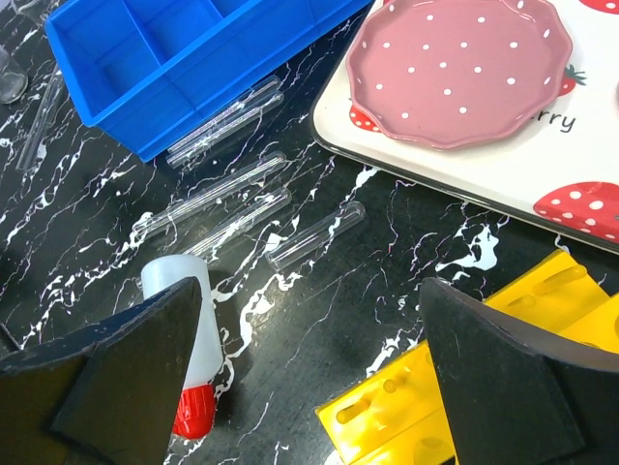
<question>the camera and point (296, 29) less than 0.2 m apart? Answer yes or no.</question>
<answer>no</answer>
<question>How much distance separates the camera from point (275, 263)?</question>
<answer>0.362 m</answer>
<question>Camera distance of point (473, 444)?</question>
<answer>0.099 m</answer>
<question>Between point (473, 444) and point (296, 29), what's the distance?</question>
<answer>0.419 m</answer>
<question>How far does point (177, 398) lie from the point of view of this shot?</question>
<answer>0.124 m</answer>
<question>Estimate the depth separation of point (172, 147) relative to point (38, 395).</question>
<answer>0.374 m</answer>
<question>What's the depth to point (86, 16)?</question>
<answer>0.455 m</answer>
